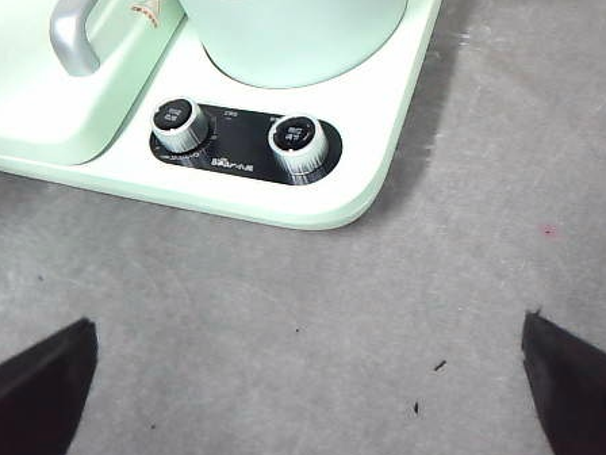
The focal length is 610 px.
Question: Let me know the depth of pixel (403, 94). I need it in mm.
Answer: about 384 mm

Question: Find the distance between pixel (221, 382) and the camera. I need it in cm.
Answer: about 37.5 cm

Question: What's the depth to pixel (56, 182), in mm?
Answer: about 442 mm

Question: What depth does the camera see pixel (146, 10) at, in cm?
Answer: about 42.6 cm

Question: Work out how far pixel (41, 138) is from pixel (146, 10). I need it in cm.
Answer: about 11.7 cm

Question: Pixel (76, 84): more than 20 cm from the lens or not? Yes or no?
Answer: yes

